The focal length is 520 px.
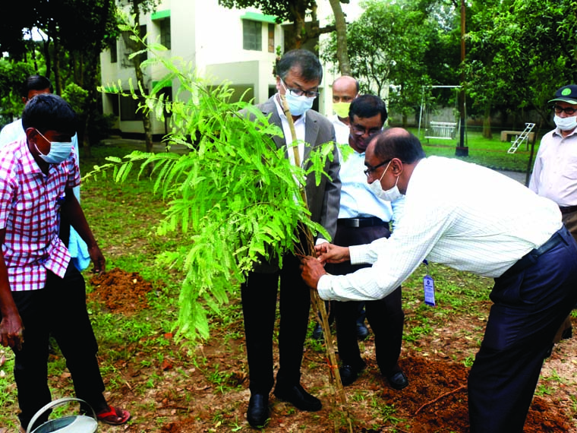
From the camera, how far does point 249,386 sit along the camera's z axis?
11.2ft

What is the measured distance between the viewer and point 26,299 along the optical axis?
8.94 ft

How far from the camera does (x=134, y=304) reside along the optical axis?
5089mm

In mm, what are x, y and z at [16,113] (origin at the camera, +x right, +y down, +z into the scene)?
(-15696, -5936, 30158)

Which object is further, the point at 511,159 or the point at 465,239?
the point at 511,159

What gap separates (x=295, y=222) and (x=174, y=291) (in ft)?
10.7

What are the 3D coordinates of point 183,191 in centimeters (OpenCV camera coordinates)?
(-49, -12, 241)

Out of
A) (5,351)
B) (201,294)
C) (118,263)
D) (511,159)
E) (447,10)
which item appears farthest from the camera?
(447,10)

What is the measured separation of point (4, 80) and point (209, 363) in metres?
22.3

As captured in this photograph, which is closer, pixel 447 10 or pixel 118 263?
pixel 118 263

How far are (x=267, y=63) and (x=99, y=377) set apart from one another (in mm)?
18165

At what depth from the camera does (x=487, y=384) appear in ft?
7.78

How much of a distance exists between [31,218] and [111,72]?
90.3 feet

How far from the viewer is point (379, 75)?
19.6 metres

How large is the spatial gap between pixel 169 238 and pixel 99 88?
5374mm

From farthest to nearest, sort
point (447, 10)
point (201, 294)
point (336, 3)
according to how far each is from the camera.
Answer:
point (447, 10) > point (336, 3) > point (201, 294)

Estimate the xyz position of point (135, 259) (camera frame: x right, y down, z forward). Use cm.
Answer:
(-191, 53, 648)

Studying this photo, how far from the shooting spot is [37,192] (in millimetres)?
2687

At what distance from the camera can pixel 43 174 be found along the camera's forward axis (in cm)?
271

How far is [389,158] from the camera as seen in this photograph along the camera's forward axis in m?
2.46

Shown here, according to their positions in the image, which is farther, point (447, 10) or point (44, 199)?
point (447, 10)

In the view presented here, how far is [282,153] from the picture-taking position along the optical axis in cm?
252

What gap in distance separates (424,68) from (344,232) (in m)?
19.1
